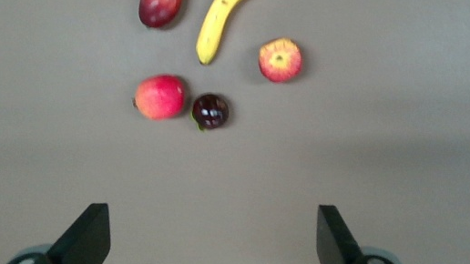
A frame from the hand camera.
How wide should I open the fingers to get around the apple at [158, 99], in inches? Best guess: 3 inches.
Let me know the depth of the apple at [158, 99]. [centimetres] The depth is 56 centimetres.
